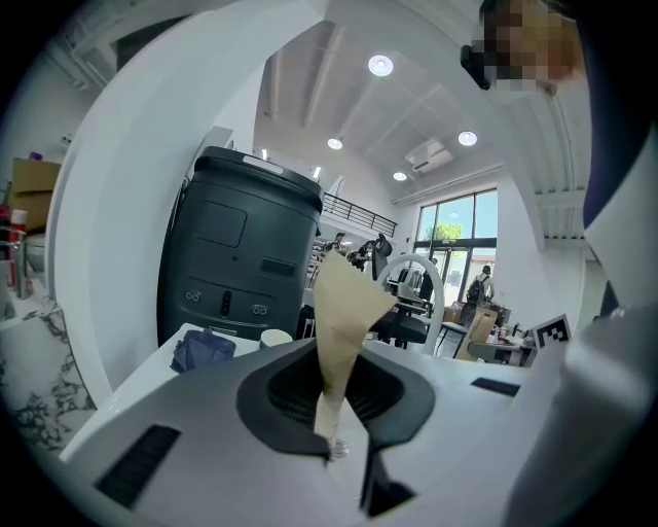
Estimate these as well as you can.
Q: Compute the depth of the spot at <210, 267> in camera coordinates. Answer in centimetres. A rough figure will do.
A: 42 cm.
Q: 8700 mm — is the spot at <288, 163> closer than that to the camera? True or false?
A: True.
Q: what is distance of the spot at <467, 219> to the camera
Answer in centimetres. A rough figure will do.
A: 404 cm.
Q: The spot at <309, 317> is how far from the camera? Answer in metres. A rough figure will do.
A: 1.02 m.
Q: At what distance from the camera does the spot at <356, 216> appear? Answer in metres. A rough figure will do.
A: 6.10 m.
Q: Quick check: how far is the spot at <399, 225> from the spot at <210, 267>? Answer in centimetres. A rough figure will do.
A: 717 cm.
